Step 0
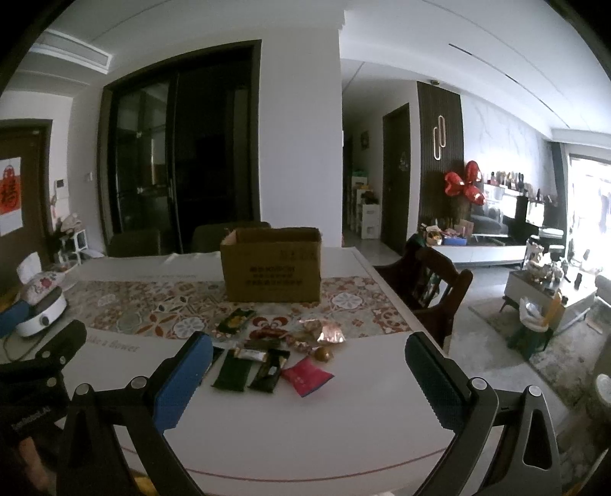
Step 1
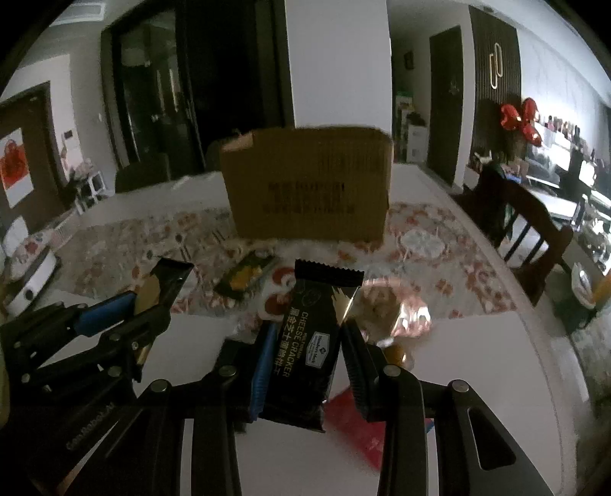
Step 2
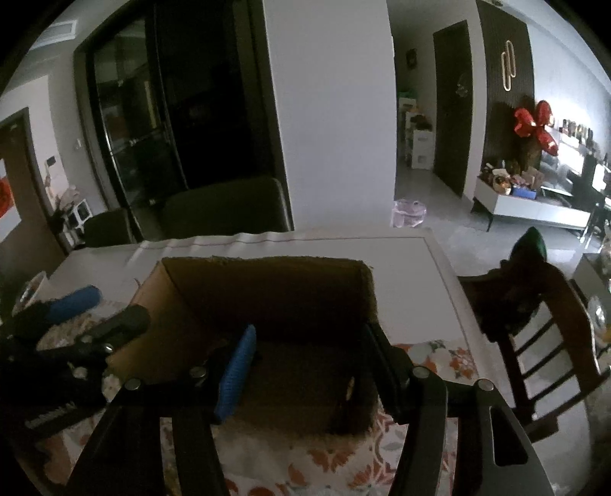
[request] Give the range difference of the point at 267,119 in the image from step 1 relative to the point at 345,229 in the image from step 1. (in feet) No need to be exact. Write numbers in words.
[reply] three feet
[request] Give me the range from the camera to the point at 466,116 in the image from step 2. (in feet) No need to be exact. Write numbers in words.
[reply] five feet
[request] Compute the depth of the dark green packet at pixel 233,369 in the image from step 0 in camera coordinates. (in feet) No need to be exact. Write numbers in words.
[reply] one foot
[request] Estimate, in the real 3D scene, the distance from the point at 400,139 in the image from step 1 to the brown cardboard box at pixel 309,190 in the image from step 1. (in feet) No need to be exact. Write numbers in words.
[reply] twelve feet
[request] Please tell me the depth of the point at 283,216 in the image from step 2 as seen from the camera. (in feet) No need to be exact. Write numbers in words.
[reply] two feet
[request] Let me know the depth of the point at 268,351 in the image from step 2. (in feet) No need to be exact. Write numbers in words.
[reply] one foot
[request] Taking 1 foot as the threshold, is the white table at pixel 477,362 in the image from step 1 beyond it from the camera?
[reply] no
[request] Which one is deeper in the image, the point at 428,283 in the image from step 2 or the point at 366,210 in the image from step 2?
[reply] the point at 366,210 in the image from step 2
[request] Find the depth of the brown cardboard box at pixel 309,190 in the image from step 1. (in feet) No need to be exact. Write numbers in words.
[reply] one foot
